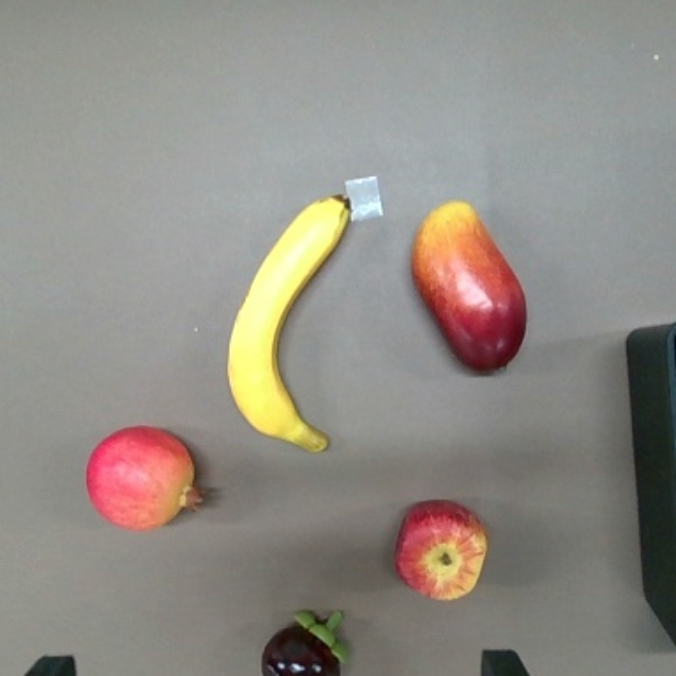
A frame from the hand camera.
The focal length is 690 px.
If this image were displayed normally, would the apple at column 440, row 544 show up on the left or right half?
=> Right
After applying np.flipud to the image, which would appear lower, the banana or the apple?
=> The banana
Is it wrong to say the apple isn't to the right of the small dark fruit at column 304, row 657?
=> Yes
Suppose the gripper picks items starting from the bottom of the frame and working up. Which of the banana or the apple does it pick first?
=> The apple
